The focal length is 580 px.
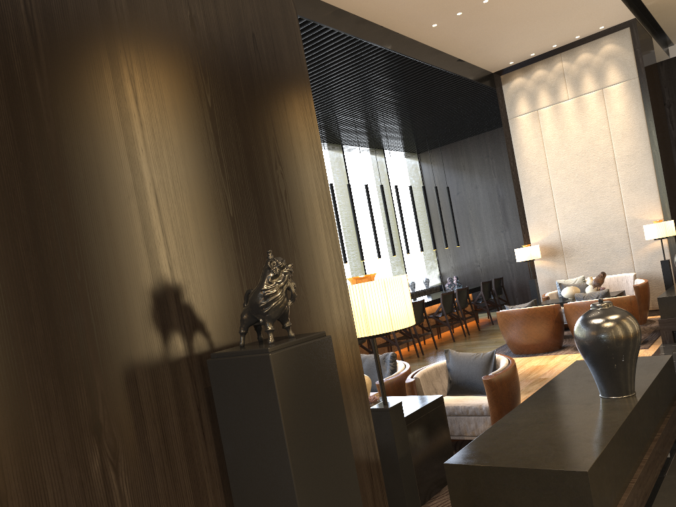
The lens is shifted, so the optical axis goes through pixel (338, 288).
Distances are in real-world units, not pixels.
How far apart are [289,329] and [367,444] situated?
763 mm

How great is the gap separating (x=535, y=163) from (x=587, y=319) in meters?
6.95

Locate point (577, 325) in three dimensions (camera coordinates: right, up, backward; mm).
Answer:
(1210, -187, -2955)

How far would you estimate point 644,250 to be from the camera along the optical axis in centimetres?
845

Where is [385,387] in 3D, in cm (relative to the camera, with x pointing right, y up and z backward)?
(35, -73, -432)

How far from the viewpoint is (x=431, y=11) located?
6.71 m

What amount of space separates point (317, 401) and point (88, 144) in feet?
2.78

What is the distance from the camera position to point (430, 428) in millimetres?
3483

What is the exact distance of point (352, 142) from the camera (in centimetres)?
1141

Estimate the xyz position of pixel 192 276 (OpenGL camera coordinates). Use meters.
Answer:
(-0.40, 0.03, -1.61)

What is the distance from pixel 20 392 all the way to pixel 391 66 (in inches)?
282

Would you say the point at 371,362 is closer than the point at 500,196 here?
Yes

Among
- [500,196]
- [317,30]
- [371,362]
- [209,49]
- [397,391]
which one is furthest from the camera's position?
[500,196]

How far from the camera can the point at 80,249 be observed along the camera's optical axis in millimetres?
1365

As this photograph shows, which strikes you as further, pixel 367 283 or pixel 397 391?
pixel 397 391

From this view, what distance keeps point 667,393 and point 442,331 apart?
7764 mm

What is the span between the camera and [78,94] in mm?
1415

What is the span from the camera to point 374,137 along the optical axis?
1133 centimetres

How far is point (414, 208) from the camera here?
10.9 metres

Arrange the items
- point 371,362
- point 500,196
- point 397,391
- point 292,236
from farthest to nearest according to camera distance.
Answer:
1. point 500,196
2. point 371,362
3. point 397,391
4. point 292,236

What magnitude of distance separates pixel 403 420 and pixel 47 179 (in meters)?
1.67

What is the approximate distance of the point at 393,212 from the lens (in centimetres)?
1263

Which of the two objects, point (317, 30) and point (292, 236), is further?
point (317, 30)
